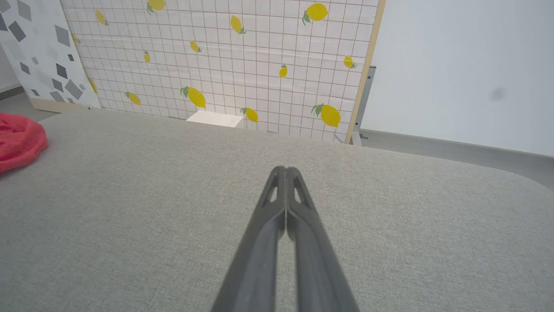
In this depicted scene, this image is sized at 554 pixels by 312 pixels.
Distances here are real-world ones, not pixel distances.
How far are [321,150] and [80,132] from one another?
46.3 centimetres

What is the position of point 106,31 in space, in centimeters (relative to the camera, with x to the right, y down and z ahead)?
(-71.8, -52.5, 92.5)

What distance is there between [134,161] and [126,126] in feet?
0.484

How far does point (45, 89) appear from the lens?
120.6 centimetres

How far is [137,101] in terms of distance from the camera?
43.28 inches

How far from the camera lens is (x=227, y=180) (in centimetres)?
32.5

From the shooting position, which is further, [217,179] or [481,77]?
[481,77]

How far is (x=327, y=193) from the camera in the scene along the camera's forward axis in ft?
1.020

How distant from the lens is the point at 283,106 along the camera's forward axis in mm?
937

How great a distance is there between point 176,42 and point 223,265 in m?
0.936

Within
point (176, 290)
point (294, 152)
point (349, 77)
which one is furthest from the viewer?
point (349, 77)

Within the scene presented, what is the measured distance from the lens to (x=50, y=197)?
0.288 metres

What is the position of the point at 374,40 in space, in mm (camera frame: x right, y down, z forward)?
(321, -378, 734)

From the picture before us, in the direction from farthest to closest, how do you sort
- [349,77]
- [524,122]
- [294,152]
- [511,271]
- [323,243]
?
[524,122]
[349,77]
[294,152]
[511,271]
[323,243]

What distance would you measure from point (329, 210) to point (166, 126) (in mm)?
366

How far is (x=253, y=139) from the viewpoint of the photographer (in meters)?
0.431

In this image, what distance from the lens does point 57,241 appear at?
0.239 metres

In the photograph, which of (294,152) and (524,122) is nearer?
(294,152)

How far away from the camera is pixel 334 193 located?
1.022 ft

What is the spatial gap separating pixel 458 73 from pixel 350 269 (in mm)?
1000

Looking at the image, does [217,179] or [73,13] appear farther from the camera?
[73,13]

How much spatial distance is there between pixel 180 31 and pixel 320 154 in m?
0.800

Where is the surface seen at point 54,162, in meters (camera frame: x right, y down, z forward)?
(-0.350, 0.011, 0.347)
